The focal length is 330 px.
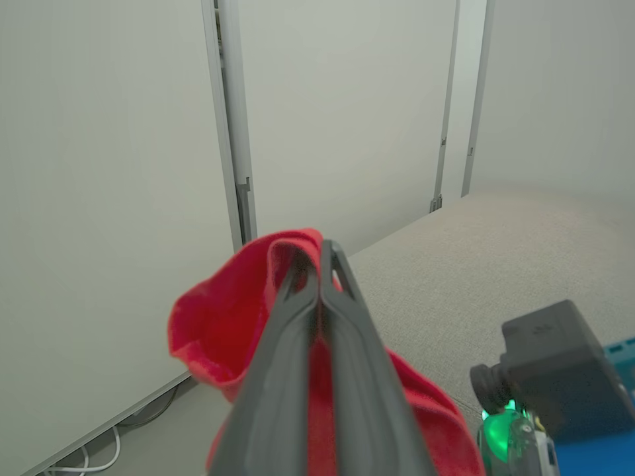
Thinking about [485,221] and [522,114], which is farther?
[522,114]

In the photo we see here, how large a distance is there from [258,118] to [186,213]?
0.846 feet

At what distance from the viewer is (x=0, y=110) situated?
1.381ft

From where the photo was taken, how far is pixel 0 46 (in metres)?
0.40

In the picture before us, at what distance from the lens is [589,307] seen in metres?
0.50

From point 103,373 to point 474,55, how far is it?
1.53 metres

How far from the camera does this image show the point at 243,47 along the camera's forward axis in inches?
24.39

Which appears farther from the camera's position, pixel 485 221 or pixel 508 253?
pixel 485 221

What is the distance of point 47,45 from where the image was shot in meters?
0.43

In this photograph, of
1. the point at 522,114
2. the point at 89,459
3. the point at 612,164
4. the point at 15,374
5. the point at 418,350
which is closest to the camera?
the point at 418,350

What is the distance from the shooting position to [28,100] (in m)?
0.44

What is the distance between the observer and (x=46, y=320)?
536 mm

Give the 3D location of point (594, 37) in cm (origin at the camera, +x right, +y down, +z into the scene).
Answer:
(90.1, -65.4, 95.7)

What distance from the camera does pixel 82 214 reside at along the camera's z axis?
0.53 metres

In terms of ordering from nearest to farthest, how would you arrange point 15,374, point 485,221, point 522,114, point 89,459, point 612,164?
point 15,374, point 89,459, point 485,221, point 612,164, point 522,114

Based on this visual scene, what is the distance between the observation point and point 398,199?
1.18 m

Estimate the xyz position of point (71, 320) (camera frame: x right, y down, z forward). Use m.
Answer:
(-0.430, 0.145, 0.564)

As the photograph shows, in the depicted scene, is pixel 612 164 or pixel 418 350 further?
pixel 612 164

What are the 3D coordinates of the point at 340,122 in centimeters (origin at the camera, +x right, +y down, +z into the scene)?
(6.3, -31.4, 86.2)

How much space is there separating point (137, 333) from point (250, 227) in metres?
0.32

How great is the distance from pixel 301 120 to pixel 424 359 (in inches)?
23.47

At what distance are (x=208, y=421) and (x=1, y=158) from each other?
636mm

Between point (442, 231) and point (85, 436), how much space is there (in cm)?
90.1
